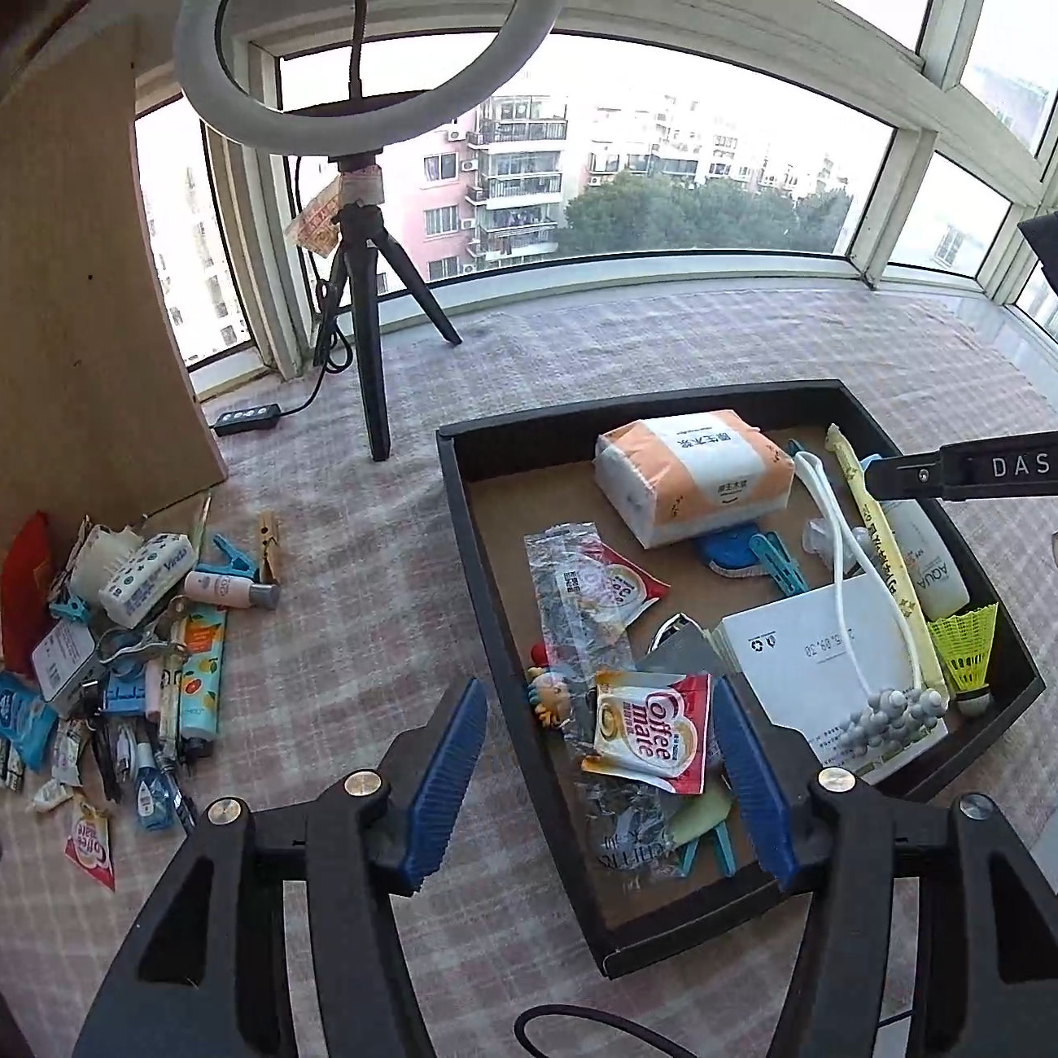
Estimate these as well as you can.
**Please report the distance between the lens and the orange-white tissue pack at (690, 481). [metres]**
0.282 m

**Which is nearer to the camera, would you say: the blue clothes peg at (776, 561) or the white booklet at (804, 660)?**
the white booklet

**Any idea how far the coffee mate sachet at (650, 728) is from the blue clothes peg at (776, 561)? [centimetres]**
14.4 cm

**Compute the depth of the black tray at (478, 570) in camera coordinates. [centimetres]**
25.4 cm

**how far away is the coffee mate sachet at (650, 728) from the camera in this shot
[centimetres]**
22.9 cm

